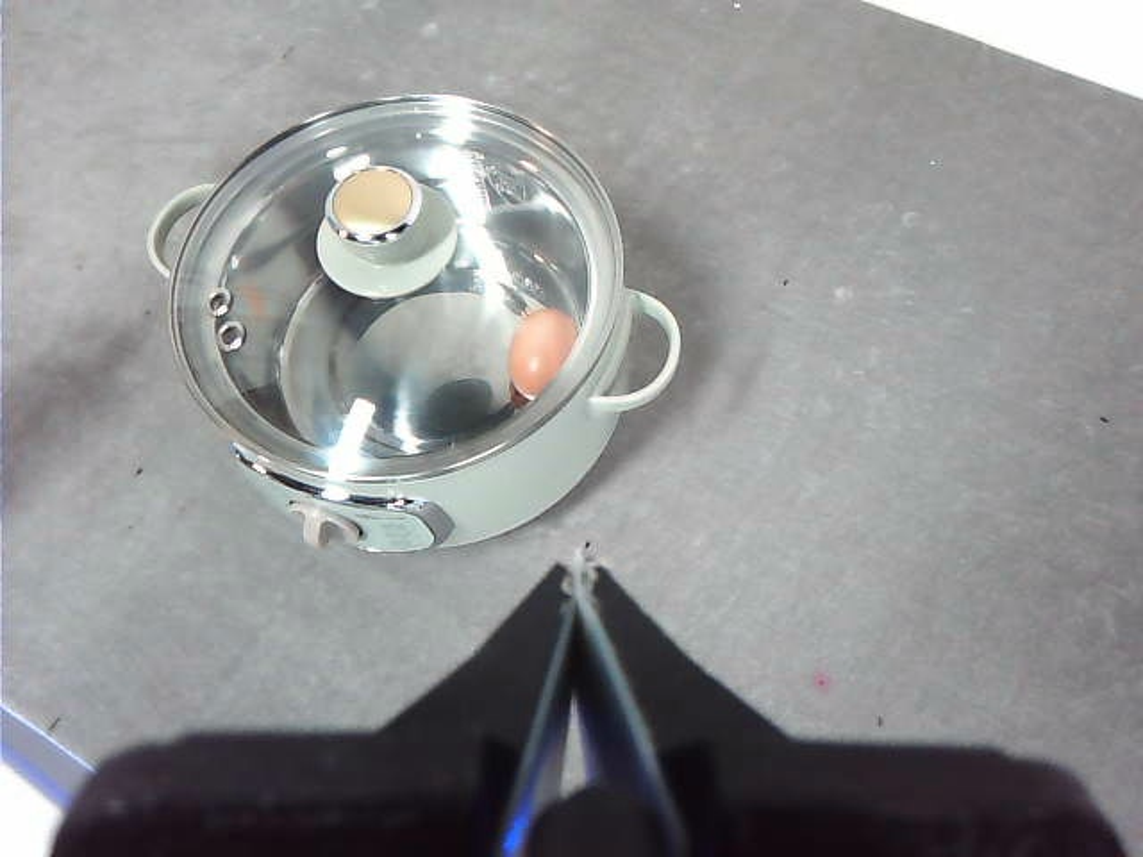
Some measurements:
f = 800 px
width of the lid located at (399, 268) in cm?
23.4
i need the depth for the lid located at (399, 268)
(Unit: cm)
38.7
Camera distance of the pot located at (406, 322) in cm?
55.0
